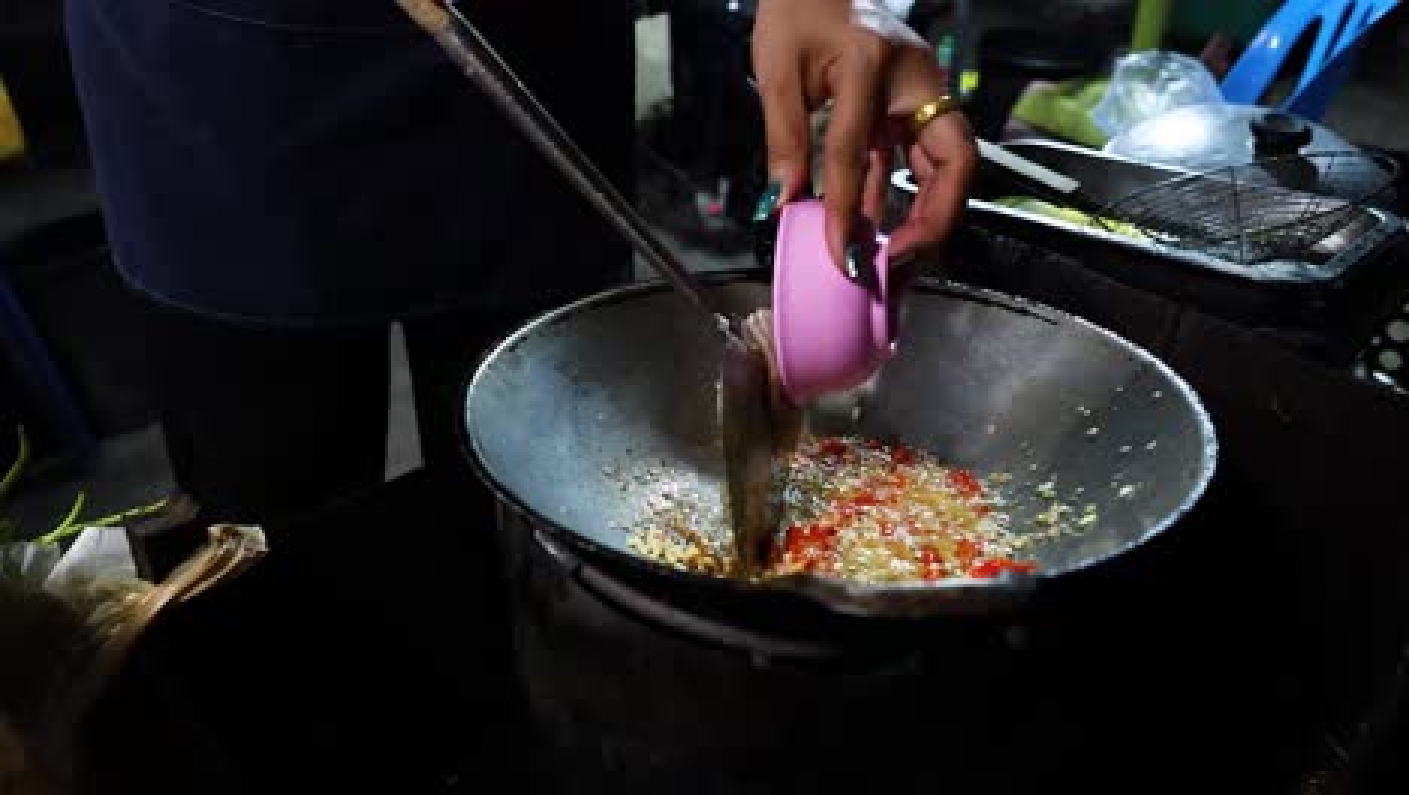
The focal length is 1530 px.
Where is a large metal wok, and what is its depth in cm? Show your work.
Pixel: (940, 395)
Edges: (465, 426), (1211, 444)
Size in pixels = √((1211 − 465)² + (444 − 426)²) = 746 px
Physical size ≈ 41.5 cm
Distance from the camera = focal length × physical size ÷ size in pixels = 1530 × 41.5 ÷ 746 = 85.1 cm
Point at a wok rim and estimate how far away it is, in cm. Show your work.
Pixel: (814, 582)
Edges: (465, 450), (1199, 498)
Size in pixels = √((1199 − 465)² + (498 − 450)²) = 736 px
Physical size ≈ 30.6 cm
Distance from the camera = focal length × physical size ÷ size in pixels = 1530 × 30.6 ÷ 736 = 63.6 cm
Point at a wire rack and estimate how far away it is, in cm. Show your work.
Pixel: (1259, 203)
Edges: (1103, 221), (1392, 185)
Size in pixels = √((1392 − 1103)² + (221 − 185)²) = 291 px
Physical size ≈ 19.1 cm
Distance from the camera = focal length × physical size ÷ size in pixels = 1530 × 19.1 ÷ 291 = 100.4 cm
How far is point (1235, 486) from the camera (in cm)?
89.0
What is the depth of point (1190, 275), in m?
0.929
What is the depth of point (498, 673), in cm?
101.3
